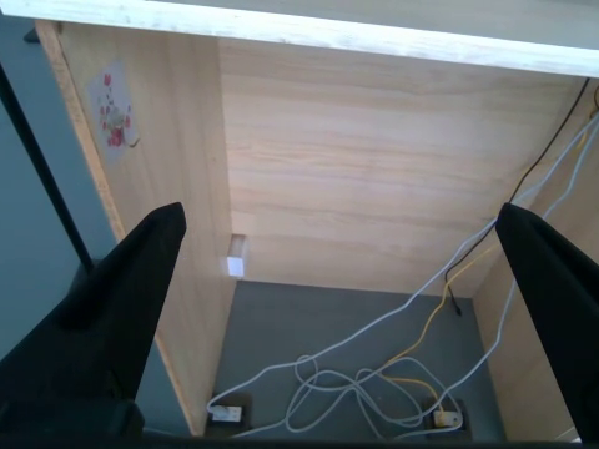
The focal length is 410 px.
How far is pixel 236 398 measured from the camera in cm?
109.9

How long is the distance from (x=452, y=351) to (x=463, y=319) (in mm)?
118

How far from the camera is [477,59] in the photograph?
235 mm

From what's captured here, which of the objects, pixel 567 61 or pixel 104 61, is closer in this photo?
pixel 567 61

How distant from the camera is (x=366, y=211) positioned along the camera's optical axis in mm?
1095

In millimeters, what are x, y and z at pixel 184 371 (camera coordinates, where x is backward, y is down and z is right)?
(-745, 264, -206)

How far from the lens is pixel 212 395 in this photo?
1099mm

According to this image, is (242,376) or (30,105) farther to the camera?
(30,105)

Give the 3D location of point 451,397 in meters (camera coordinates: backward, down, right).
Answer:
(-1.124, 0.481, 0.422)

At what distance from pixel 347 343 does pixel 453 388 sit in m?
0.320

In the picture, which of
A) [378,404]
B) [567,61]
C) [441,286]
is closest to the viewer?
[567,61]

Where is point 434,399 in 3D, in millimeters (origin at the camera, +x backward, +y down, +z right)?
(-1118, 485, 374)

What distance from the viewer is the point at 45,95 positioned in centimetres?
138.6

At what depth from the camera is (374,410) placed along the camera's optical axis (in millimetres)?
1093

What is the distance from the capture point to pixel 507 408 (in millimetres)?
1083

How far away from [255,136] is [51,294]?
830mm

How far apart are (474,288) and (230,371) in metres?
0.787

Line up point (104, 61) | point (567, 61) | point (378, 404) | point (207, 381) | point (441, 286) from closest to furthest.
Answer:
point (567, 61)
point (104, 61)
point (207, 381)
point (378, 404)
point (441, 286)

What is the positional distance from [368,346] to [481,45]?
1.092 meters

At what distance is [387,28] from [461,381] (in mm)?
1156

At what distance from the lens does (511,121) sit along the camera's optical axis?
891mm

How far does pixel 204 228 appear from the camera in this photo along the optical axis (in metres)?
0.804

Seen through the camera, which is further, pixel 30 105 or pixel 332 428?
pixel 30 105
